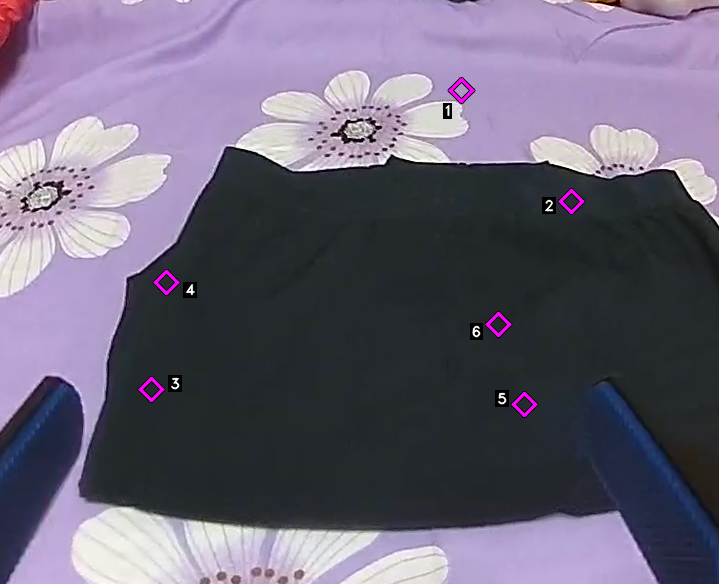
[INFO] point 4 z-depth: 456 mm
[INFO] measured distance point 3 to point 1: 518 mm
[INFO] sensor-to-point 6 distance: 450 mm
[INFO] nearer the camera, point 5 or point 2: point 5
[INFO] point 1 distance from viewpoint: 713 mm
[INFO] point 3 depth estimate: 392 mm
